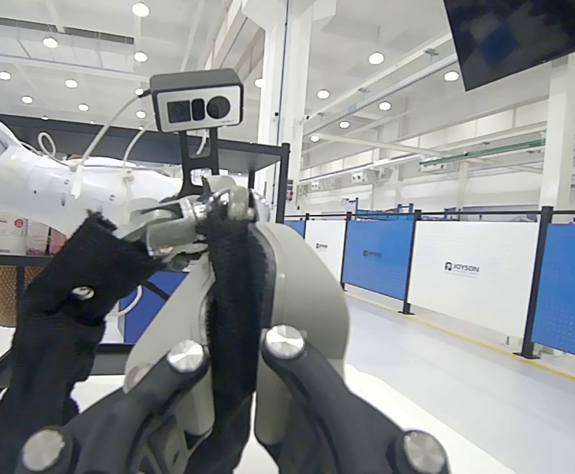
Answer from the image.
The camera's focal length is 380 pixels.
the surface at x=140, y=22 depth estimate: 451.5 centimeters
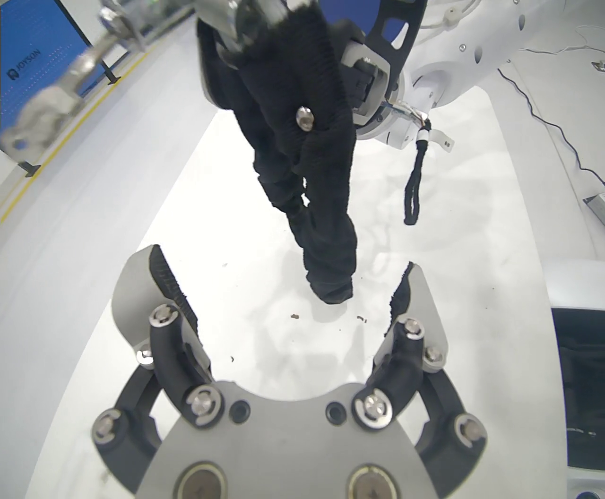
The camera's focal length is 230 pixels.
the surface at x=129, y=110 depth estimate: 207.7 centimeters
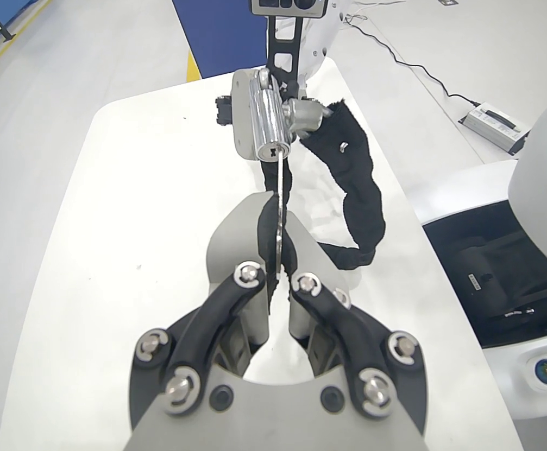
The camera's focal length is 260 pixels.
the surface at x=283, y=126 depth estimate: 13.1 centimeters
